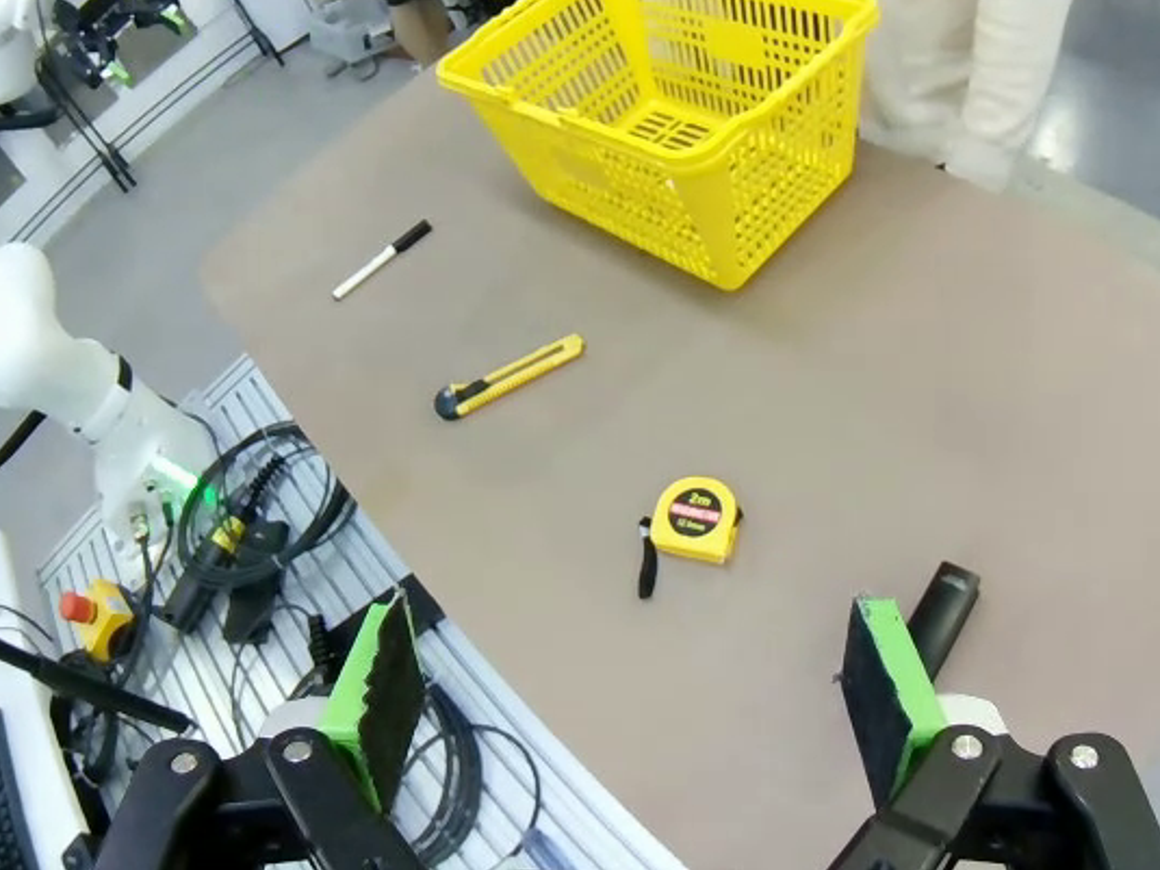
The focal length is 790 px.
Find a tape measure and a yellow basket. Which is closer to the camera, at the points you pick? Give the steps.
Tape measure: pixel (692, 526), depth ≈ 54.4 cm
Yellow basket: pixel (668, 94), depth ≈ 85.6 cm
Compare the depths: 54.4 < 85.6
Closer to the camera: tape measure
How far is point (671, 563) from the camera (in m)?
0.554
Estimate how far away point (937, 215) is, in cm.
66.9
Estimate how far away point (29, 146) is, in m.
3.357
